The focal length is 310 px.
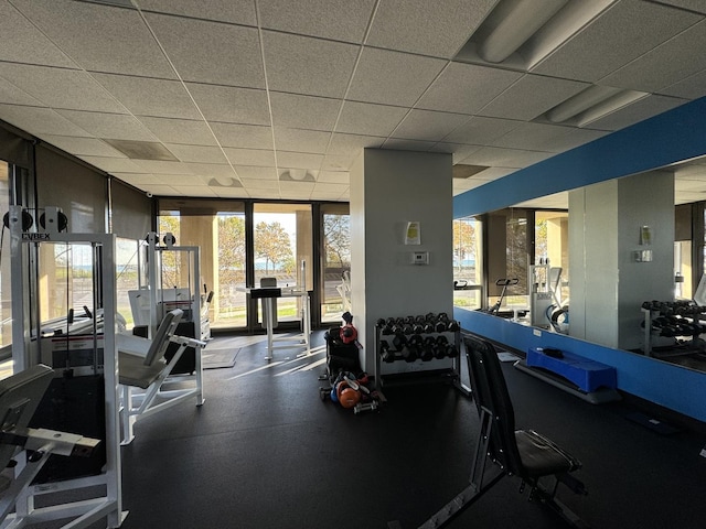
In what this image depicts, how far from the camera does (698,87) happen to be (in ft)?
7.43

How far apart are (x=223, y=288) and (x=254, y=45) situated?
4.80m

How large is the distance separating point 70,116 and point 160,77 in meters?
1.24

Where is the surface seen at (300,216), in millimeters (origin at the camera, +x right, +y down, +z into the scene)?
(-1037, -950, 6141)

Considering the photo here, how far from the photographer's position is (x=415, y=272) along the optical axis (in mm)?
3621

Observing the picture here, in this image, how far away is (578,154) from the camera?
137 inches

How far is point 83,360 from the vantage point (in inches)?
66.8

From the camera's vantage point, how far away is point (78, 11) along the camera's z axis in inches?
60.7

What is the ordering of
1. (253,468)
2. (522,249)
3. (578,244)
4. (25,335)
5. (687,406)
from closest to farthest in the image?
(25,335), (253,468), (687,406), (578,244), (522,249)

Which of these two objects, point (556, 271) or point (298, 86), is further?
point (556, 271)

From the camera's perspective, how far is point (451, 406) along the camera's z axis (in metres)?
2.97

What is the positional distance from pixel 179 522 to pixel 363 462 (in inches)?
44.3

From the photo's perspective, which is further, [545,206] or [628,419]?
[545,206]

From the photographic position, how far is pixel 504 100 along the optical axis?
248cm

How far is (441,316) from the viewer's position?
354cm

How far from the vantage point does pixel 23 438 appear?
102 centimetres

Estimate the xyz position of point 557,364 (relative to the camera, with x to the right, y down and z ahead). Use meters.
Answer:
(2.22, 1.08, 3.36)

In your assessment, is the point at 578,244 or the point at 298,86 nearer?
the point at 298,86

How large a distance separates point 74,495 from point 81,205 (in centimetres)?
324

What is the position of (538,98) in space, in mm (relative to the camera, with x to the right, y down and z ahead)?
(1469, -1312, 2453)

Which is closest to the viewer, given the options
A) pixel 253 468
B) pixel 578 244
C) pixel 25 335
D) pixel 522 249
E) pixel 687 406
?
pixel 25 335

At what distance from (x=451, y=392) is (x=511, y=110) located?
2757mm

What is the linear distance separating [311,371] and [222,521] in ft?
7.32
